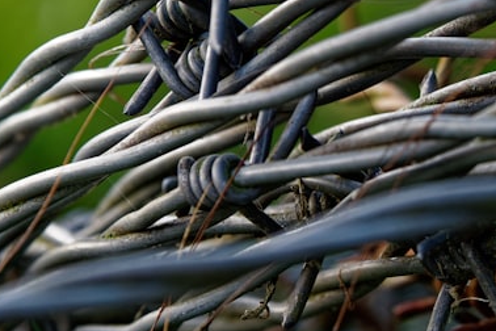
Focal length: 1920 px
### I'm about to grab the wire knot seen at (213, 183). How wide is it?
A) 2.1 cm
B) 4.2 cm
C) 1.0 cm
C

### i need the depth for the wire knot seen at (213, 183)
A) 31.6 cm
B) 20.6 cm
A

